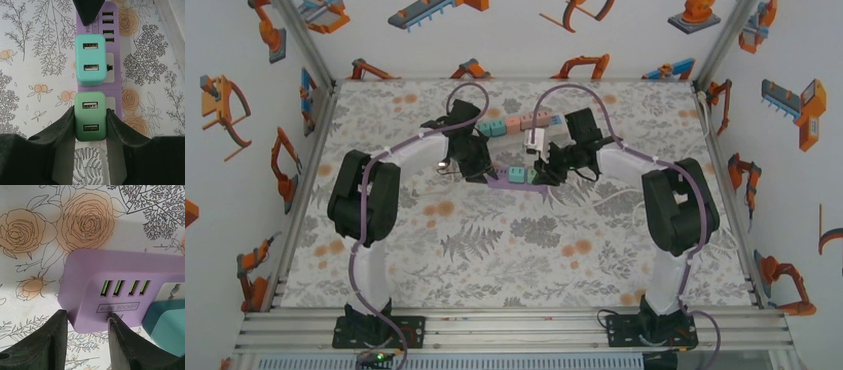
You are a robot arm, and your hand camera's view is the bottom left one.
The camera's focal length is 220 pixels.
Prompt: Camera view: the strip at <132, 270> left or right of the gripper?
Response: Hmm, right.

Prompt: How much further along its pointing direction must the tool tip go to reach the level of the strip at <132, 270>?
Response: 0.6 in in the pointing direction.

